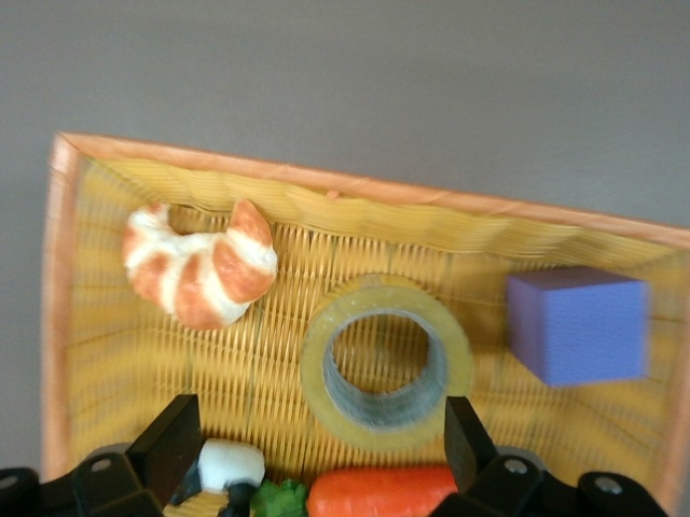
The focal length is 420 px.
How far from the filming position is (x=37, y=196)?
0.301 m

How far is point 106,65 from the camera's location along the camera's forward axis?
0.291m

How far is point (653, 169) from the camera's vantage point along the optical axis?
0.303 metres

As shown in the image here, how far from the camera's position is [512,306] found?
0.296 m

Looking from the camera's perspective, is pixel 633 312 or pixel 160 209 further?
pixel 160 209

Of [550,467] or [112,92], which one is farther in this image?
[550,467]

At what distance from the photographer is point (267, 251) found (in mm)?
270

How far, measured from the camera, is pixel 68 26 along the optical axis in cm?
28.7

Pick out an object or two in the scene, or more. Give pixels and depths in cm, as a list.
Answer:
- tray (325, 194): 25.1 cm

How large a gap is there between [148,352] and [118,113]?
0.576 feet

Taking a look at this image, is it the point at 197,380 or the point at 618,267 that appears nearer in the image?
the point at 618,267

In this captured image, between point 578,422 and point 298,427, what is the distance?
0.697ft

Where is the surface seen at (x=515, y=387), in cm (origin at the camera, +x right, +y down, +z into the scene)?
(12.8, 9.5, 31.7)

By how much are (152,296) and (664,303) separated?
0.328 meters

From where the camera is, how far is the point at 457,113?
0.974 ft

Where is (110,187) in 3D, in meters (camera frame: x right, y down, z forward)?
(-0.151, -0.048, 0.263)

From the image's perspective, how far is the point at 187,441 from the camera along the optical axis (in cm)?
14.0

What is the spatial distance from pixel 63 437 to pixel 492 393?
0.298 meters
